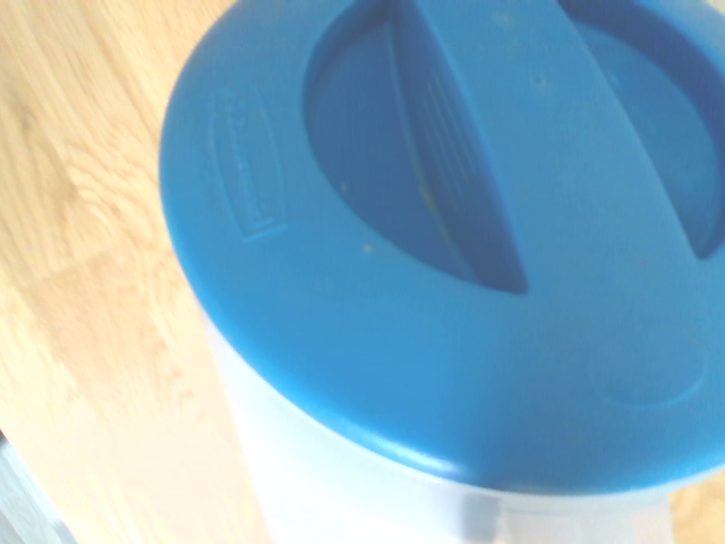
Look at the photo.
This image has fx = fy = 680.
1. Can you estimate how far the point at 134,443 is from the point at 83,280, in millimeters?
101
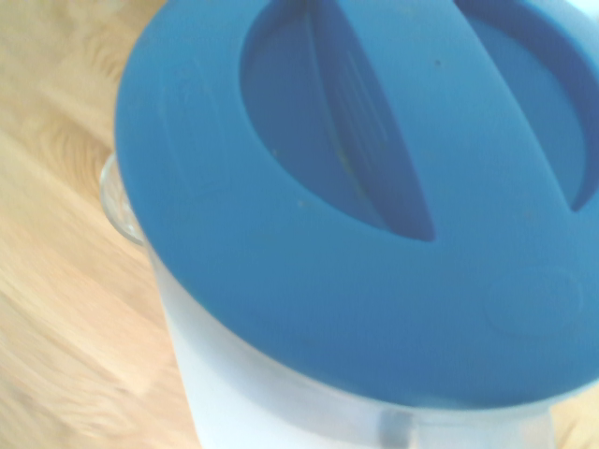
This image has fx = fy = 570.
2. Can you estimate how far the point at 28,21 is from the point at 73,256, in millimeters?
234
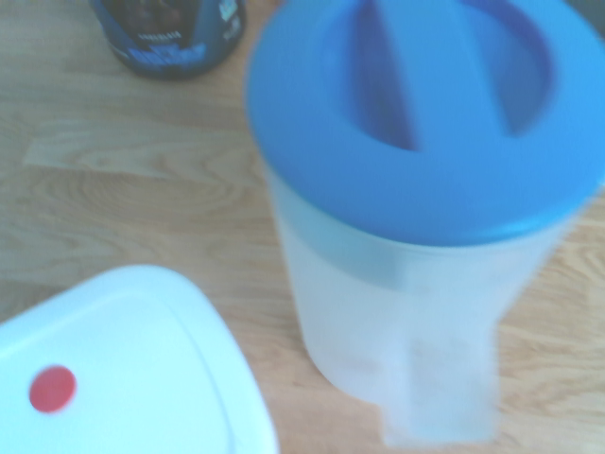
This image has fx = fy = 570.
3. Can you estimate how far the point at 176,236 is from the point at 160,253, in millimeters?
17
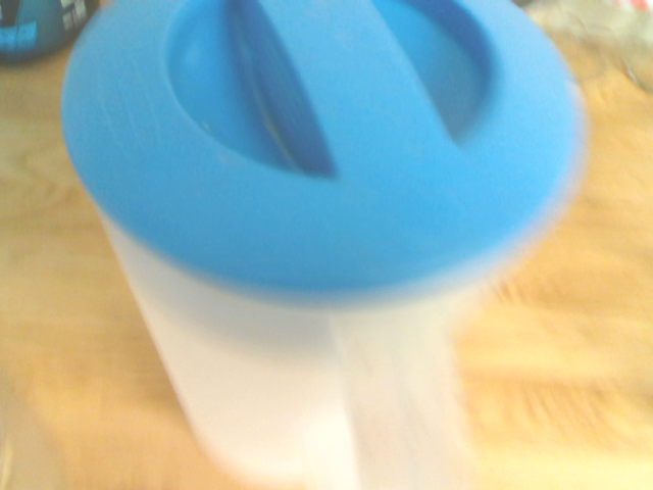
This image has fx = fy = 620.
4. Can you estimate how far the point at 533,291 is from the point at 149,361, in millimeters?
243
